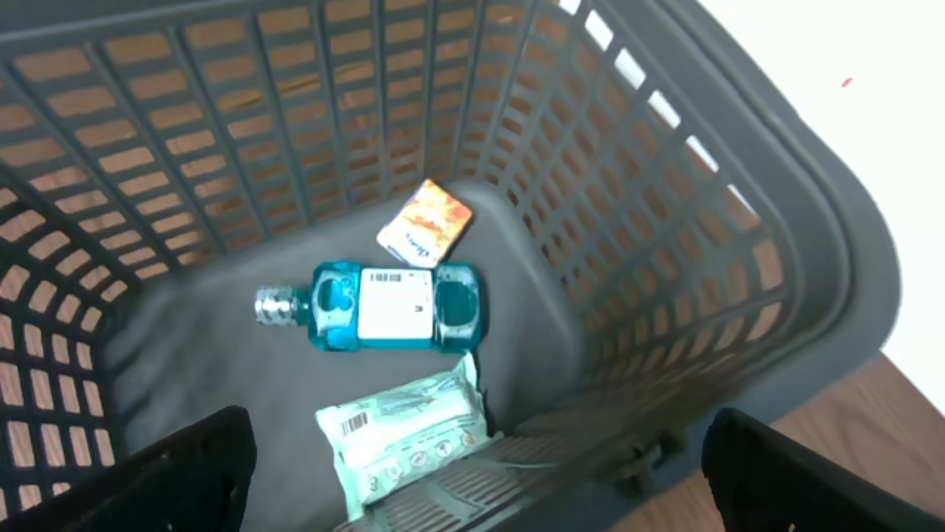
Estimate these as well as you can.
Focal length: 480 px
**Quick one: is the gripper right or left of the blue mouthwash bottle in the frame?**
right

**Is the small orange tissue packet located left or right of the gripper in the camera view?**
left

